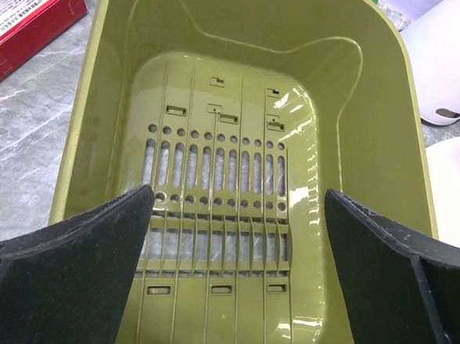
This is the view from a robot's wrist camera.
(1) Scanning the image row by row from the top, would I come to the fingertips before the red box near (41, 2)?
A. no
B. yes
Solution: A
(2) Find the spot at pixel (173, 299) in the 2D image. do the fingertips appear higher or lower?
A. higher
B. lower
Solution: A
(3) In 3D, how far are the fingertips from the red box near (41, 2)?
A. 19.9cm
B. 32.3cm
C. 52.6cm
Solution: B
